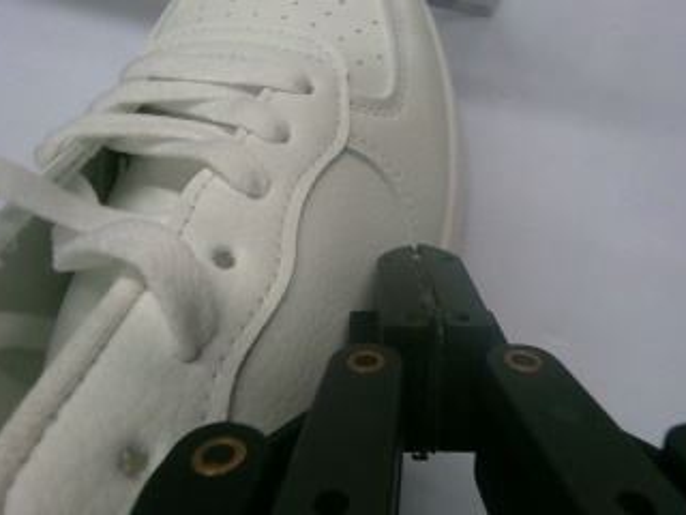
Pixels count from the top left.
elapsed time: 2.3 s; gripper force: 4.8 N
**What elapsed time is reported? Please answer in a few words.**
2.3 seconds

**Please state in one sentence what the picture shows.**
The picture shows a white lace-up shoe on a pale surface, with a black gripper in front of it.

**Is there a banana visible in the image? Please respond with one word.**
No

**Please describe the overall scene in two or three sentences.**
A white shoe with white laces, stitched seams and a perforated toe area rests on a plain, pale surface. A black gripper with brass-coloured rings at its joints extends into view from the bottom, with its fingers closed together beside the shoe.

**Check whether the distance from the camera to the point at (569, 355) is below 320 millimeters.**
yep

